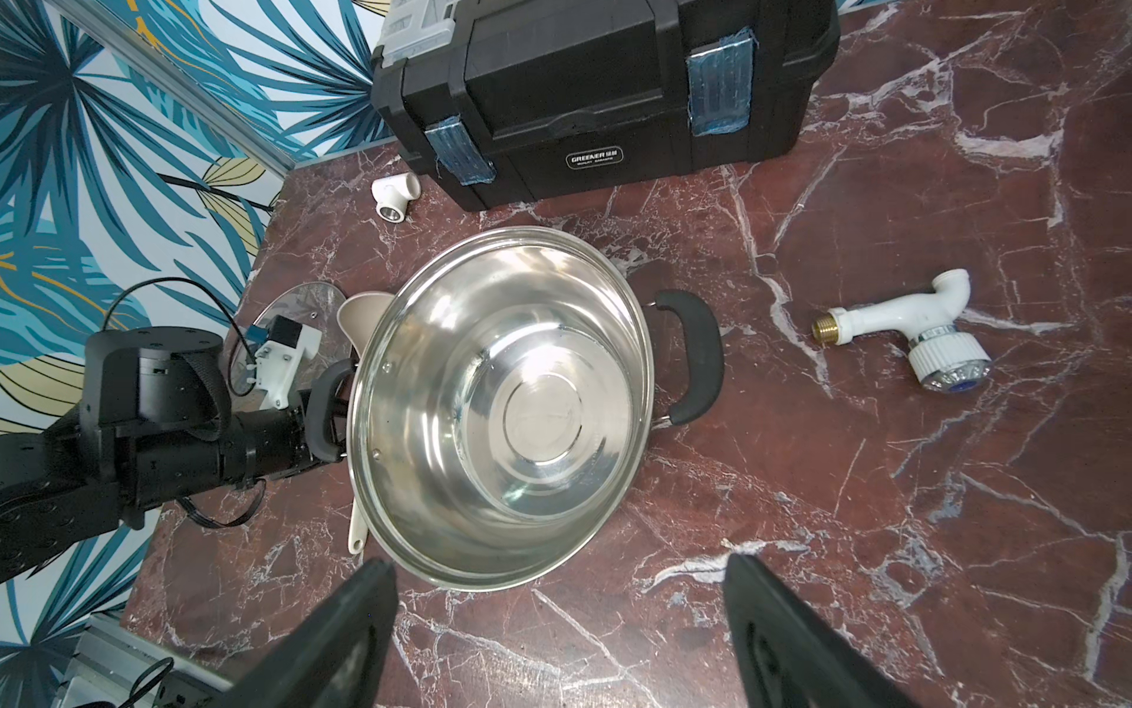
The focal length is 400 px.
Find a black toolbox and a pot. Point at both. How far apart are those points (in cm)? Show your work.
Black toolbox: at (552, 104), depth ~ 36.2 cm
Pot: at (501, 421), depth ~ 42.0 cm
Difference in the image plane ~ 28.4 cm
Depth difference = 42.0 - 36.2 = 5.8 cm
Straight-line distance = sqrt(difference in the image plane**2 + depth difference**2) = sqrt(28.4**2 + 5.8**2) = 29.0 cm
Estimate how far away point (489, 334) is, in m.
0.427
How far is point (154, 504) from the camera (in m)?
0.293
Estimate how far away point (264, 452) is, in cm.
34.7
